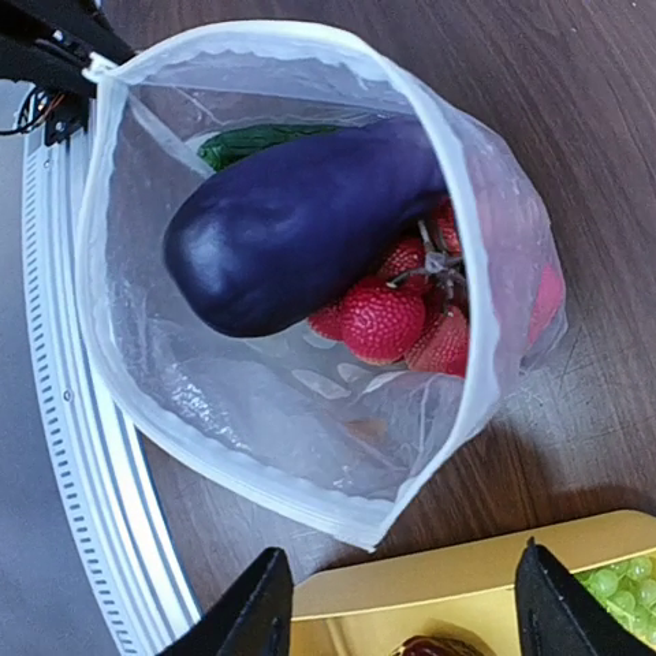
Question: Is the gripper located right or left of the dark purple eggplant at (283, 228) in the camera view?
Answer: right

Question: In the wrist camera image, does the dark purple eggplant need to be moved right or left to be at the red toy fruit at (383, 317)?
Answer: right

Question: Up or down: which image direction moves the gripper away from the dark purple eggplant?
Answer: down

